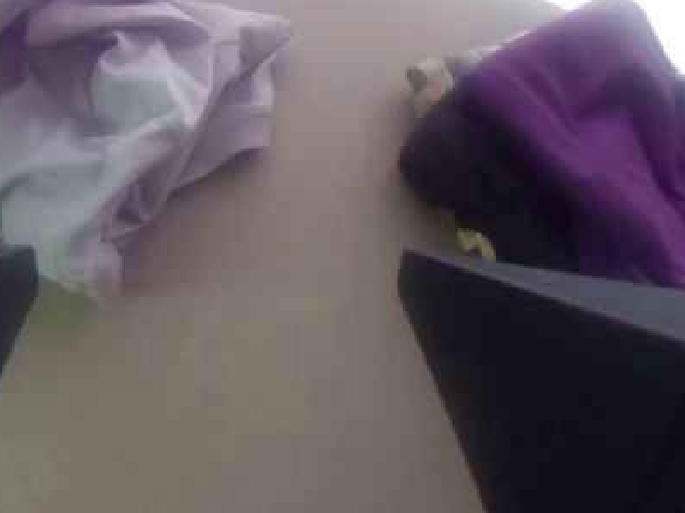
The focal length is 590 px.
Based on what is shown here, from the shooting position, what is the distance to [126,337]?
0.323 metres

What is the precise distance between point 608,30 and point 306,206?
225mm

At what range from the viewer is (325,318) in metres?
0.355

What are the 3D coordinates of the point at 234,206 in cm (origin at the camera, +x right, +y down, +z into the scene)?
(-6.7, -3.1, 36.0)

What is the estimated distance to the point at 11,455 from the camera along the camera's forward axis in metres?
0.288

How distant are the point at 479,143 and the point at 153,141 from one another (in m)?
0.187

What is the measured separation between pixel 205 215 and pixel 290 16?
0.169 meters

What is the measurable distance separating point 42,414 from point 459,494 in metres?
0.249

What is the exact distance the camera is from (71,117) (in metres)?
0.296

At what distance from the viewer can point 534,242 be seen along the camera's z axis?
1.084ft

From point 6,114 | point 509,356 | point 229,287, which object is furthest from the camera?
point 229,287

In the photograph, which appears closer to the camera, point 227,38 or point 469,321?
point 469,321

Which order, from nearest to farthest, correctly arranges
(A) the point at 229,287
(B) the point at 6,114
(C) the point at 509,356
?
(C) the point at 509,356 → (B) the point at 6,114 → (A) the point at 229,287

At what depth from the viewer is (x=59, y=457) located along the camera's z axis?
0.970 feet

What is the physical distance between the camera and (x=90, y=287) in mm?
291

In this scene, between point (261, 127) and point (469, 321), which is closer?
point (469, 321)

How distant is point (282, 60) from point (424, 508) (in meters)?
0.314

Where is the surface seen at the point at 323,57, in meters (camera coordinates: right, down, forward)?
(-0.012, -0.141, 0.405)

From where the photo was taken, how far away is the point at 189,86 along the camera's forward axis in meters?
0.305

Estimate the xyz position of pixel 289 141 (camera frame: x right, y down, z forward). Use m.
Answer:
(-0.035, -0.075, 0.381)

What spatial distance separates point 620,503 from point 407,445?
29.7cm

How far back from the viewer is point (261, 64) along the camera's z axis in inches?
15.14
